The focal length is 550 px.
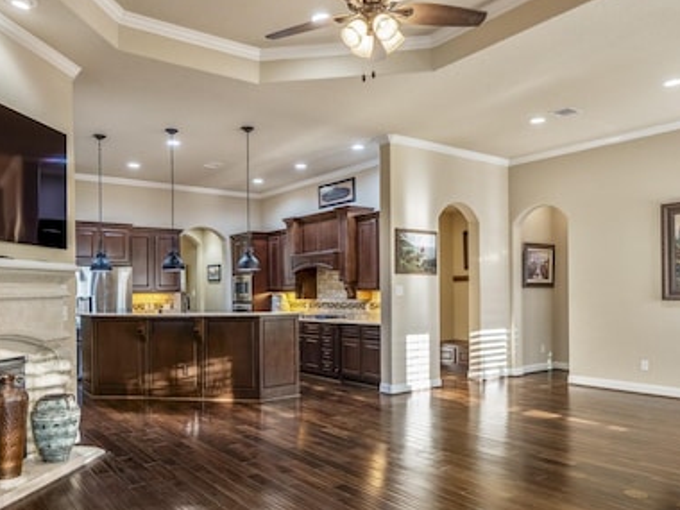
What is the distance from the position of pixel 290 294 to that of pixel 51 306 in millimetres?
5845

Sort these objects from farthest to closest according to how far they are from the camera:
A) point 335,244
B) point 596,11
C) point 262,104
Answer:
point 335,244 > point 262,104 > point 596,11

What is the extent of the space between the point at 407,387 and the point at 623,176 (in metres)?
3.80

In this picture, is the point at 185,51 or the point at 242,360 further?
the point at 242,360

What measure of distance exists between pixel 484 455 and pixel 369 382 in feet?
10.0

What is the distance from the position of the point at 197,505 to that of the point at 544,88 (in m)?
4.60

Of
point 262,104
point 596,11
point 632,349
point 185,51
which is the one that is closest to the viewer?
point 596,11

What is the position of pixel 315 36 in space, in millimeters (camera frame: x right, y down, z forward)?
(-209, -1847, 4699)

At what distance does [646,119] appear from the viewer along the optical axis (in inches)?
247

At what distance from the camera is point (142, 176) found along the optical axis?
30.4ft

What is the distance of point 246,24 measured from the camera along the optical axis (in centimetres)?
445

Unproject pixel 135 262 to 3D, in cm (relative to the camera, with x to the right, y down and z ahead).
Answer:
(-347, 13, 917)

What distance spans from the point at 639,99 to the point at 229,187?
6.89 m

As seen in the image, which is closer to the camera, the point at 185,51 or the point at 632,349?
the point at 185,51

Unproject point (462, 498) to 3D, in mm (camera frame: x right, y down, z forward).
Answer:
(746, 1488, 3281)

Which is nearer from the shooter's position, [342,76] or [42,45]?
[42,45]

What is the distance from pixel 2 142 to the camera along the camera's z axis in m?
3.64

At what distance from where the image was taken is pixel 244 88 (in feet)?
16.9

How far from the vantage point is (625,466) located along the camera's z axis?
12.8ft

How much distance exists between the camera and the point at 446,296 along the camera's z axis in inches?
378

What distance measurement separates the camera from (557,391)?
6776 mm

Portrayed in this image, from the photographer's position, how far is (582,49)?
4.33 meters

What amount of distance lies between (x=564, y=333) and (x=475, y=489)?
5.80 metres
